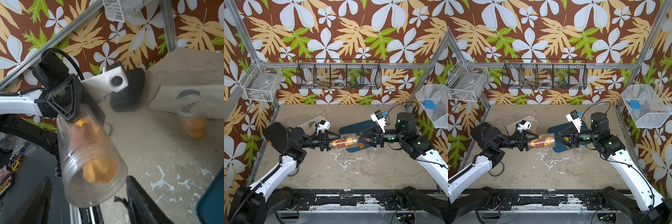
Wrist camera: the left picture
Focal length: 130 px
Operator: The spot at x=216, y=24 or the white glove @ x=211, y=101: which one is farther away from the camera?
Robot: the spot at x=216, y=24
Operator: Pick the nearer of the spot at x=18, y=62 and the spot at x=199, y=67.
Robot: the spot at x=18, y=62
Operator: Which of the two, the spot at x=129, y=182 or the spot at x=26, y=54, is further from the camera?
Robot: the spot at x=26, y=54
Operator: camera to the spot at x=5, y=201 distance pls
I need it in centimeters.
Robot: about 57.7cm
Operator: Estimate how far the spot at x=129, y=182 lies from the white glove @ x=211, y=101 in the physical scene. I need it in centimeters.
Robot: about 51.1cm
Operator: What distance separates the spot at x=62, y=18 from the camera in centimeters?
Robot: about 53.2cm
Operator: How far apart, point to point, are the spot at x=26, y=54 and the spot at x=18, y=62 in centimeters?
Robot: about 6.1cm
